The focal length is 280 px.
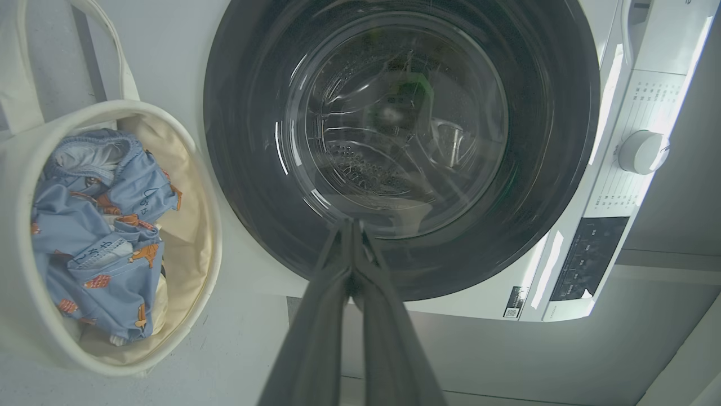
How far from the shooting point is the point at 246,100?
343mm

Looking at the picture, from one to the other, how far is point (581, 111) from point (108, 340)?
561 mm

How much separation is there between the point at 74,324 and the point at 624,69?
0.643 metres

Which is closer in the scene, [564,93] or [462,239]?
[564,93]

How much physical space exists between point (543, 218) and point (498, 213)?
0.169ft

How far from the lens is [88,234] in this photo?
25.5cm

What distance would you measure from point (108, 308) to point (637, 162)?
23.91 inches

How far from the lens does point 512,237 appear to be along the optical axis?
35.5 cm

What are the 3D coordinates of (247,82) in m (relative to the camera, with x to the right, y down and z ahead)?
(-0.135, -0.140, 0.336)

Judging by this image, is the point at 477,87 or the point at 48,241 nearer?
the point at 48,241

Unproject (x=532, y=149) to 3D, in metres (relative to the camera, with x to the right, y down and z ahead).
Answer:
(0.207, -0.057, 0.324)

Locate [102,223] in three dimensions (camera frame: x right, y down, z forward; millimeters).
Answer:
(-252, 26, 265)

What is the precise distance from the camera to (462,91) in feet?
1.137

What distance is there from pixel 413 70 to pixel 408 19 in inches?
2.31

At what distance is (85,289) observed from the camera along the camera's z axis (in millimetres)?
252

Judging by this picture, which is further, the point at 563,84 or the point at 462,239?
the point at 462,239

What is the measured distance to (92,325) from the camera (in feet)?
0.940

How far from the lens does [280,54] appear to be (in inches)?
12.95

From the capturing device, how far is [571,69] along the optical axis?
0.874 feet

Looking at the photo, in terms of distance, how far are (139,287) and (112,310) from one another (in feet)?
0.097

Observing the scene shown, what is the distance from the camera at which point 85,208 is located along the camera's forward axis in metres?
0.257
